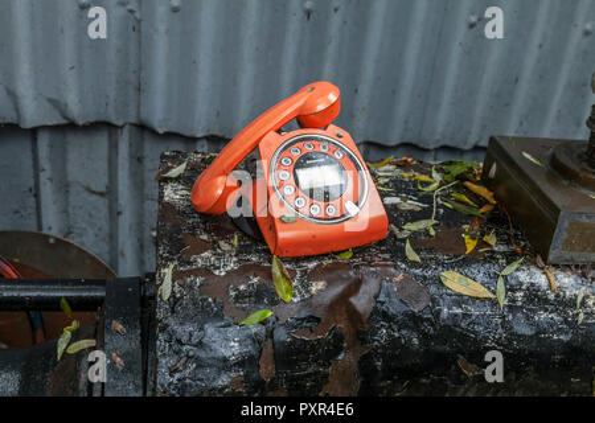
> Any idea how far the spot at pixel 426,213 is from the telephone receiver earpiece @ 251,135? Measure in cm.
25.3 cm
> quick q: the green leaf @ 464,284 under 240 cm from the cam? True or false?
true
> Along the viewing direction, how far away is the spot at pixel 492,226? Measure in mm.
1056 mm
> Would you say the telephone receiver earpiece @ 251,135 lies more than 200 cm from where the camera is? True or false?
false
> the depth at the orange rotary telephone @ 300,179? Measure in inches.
37.7 in
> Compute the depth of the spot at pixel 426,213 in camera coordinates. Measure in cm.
107.6 cm
